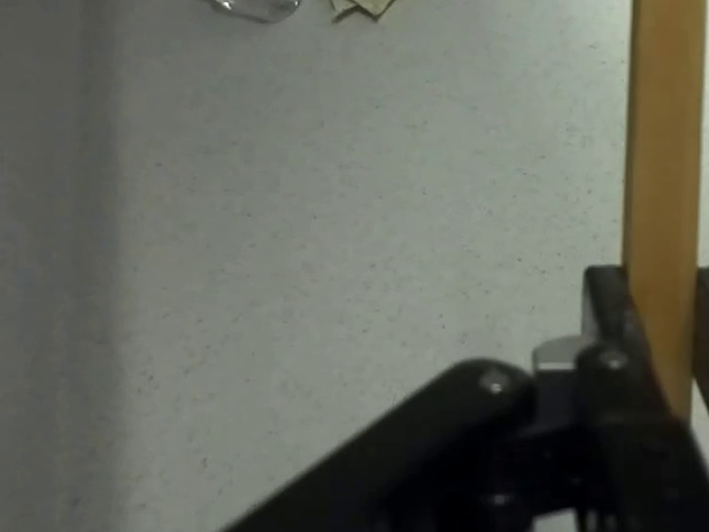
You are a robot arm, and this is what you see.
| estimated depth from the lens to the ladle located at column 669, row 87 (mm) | 148 |
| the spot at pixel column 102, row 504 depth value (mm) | 455 |
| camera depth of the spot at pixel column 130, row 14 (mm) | 693 |
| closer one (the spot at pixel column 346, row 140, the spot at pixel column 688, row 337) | spot at pixel column 688, row 337 |
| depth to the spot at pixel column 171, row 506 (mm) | 434 |
